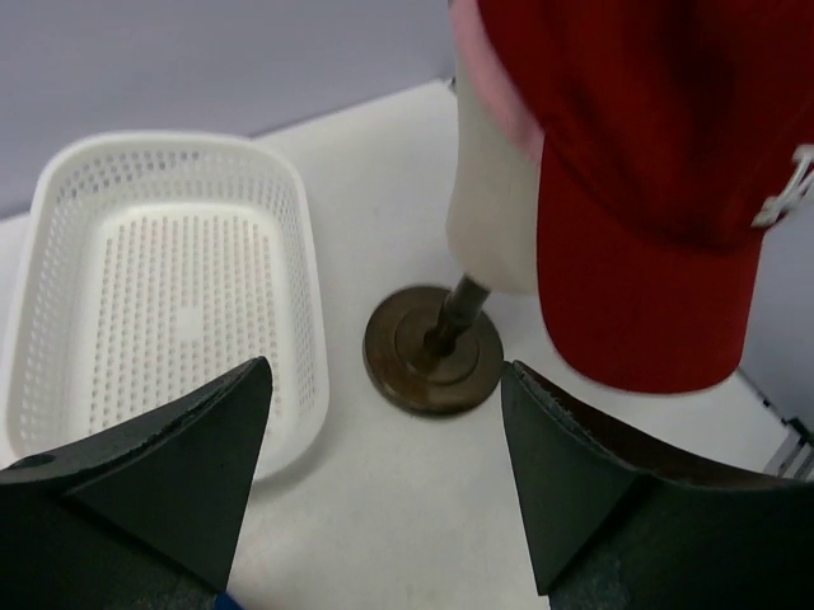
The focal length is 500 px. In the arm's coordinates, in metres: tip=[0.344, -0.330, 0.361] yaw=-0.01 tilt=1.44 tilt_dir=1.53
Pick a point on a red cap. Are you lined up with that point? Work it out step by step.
Red cap: pixel (670, 104)
Spot straight below the gripper: (309, 531)
Gap right in the picture ≈ 0.097 m
Gap up in the picture ≈ 0.101 m
Picture right, in the arm's axes = (cos(yaw), sin(yaw)) = (cos(-0.01), sin(-0.01)) = (1.000, -0.010)
Picture up, in the arm's axes = (-sin(yaw), cos(yaw)) = (0.010, 1.000)
Move = gap right · picture right + gap up · picture up = 0.097 · (1.000, -0.010) + 0.101 · (0.010, 1.000) = (0.098, 0.100) m
New position = tip + move = (0.344, -0.330) + (0.098, 0.100) = (0.442, -0.230) m
Distance to move = √(0.098² + 0.100²) = 0.140 m
Lined up (within 0.02 m)? 0.140 ≥ 0.02, so no
